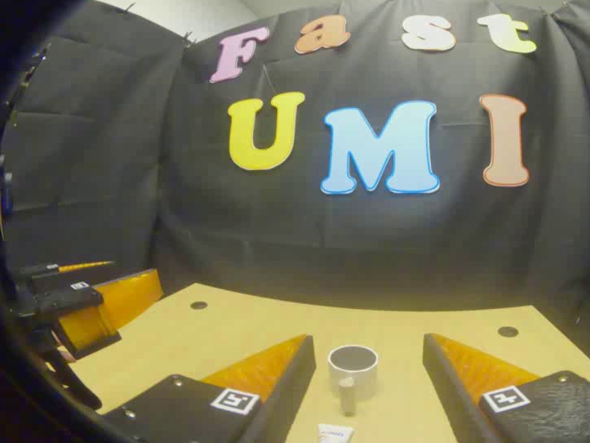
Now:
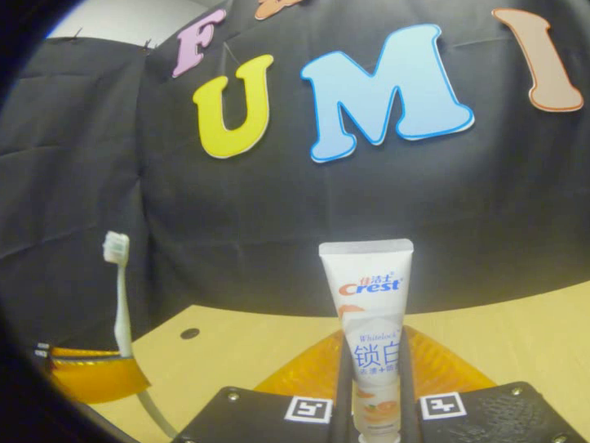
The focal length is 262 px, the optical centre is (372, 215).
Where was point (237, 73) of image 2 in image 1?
[272, 101]
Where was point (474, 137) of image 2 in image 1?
[436, 198]
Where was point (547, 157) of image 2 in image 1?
[488, 217]
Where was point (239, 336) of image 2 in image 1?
[243, 310]
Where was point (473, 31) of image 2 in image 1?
[460, 112]
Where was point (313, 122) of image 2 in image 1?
[327, 161]
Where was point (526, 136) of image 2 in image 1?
[475, 201]
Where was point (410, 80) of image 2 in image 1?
[403, 148]
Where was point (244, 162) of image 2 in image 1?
[264, 177]
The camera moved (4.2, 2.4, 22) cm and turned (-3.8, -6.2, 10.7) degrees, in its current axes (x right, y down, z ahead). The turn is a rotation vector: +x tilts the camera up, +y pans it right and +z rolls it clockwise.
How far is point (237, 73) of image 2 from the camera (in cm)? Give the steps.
Match in image 1: (272, 101)
Lens distortion: too large to triangulate
Depth by eye ~ 57.5 cm
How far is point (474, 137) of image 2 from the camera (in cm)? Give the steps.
Match in image 1: (436, 198)
Lens distortion: too large to triangulate
Depth by eye ~ 44.7 cm
